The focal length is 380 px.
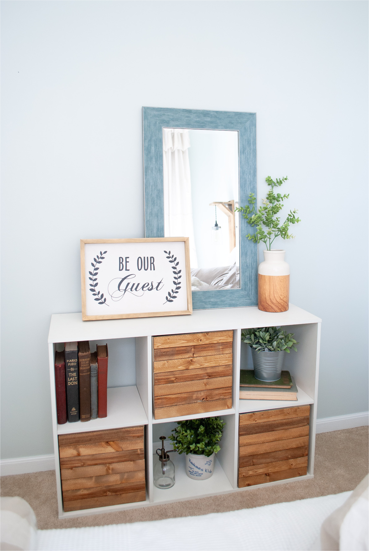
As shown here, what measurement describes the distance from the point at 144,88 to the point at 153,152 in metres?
0.29

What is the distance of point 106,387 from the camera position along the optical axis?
5.08 feet

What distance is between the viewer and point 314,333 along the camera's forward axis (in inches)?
65.1

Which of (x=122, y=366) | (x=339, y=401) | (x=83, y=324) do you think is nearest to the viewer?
(x=83, y=324)

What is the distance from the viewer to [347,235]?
2.04 meters

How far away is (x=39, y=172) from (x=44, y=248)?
1.06 feet

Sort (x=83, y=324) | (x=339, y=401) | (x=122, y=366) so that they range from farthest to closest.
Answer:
(x=339, y=401), (x=122, y=366), (x=83, y=324)

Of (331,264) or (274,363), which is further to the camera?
(331,264)

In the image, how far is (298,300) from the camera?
2.01m

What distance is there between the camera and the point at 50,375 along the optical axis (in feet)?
4.54

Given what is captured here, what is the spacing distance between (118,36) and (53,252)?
975 millimetres

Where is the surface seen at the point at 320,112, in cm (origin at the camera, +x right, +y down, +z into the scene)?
(69, -83, 192)

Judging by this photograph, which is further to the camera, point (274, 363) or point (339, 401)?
point (339, 401)

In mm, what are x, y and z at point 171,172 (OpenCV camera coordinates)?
(-58, -461, 1704)

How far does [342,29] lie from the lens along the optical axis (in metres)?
1.90

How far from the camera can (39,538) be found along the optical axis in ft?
2.58

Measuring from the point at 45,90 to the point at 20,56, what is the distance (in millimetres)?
157

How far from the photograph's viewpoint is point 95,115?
64.8 inches

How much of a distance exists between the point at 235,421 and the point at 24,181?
1.34m

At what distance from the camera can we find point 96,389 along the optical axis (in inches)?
58.8

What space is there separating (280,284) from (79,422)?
3.34 ft

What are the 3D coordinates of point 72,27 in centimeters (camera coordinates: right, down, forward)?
(-47, -104, 159)

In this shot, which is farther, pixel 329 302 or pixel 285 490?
pixel 329 302
